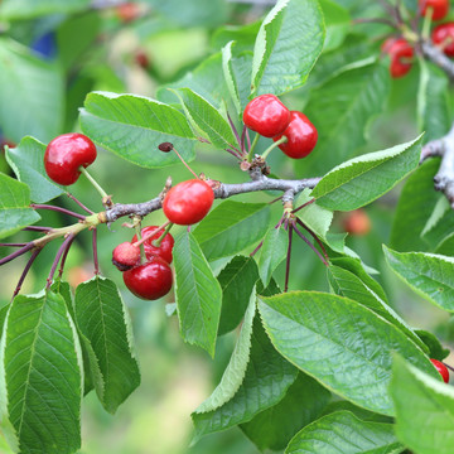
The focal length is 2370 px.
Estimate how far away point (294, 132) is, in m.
1.027
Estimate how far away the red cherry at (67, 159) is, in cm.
100.1
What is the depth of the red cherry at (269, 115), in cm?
99.9
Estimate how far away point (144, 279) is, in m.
0.995
